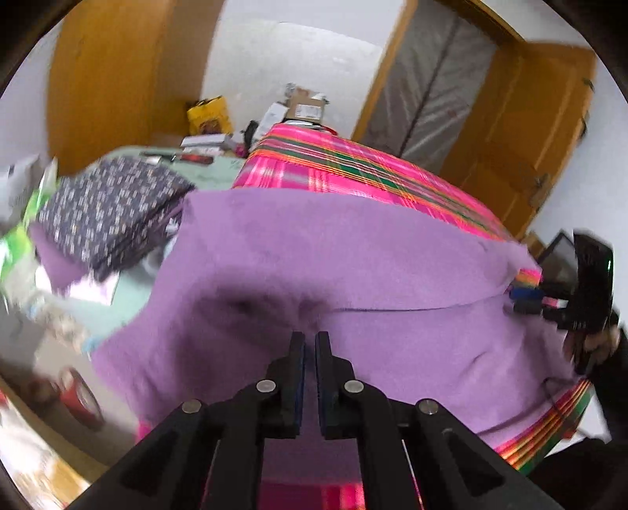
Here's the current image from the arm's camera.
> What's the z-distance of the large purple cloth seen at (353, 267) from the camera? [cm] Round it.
18 centimeters
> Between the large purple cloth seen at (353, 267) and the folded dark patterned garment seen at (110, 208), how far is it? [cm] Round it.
35 centimeters
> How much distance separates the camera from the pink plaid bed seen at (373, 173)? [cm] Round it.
42 centimeters
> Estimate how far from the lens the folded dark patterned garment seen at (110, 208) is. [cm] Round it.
25 centimeters
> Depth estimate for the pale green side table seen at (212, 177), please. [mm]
496 millimeters
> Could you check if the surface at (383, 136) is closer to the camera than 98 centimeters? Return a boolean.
false
